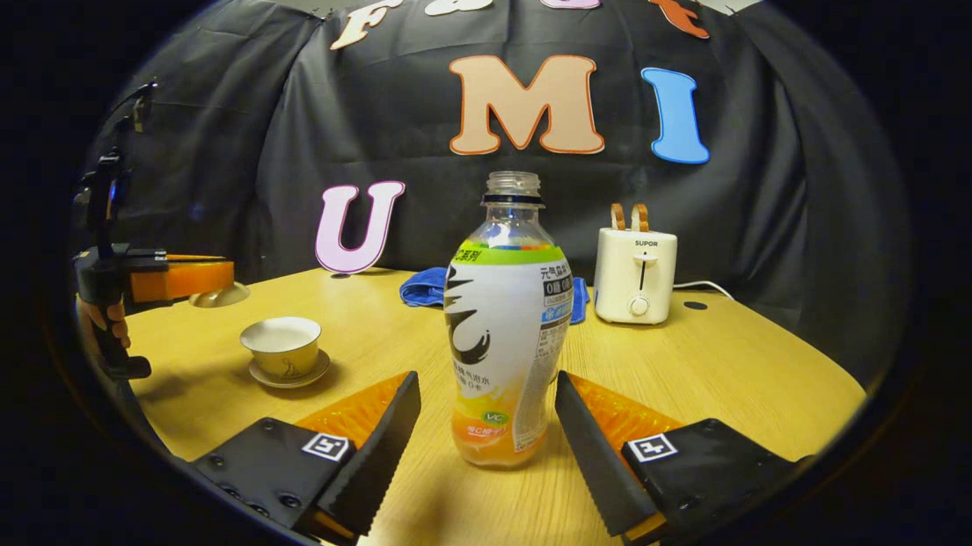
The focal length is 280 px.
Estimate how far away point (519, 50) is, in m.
0.557
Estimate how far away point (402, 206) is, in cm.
75.9
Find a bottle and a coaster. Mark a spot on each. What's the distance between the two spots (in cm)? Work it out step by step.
Bottle: at (509, 282), depth: about 11.0 cm
Coaster: at (321, 366), depth: about 24.1 cm
Offset in the image plane: about 22.6 cm
Depth offset = 24.1 - 11.0 = 13.1 cm
Total distance = sqrt(offset in the image plane^2 + depth offset^2) = sqrt(22.6^2 + 13.1^2) = 26.1 cm
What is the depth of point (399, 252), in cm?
79.5
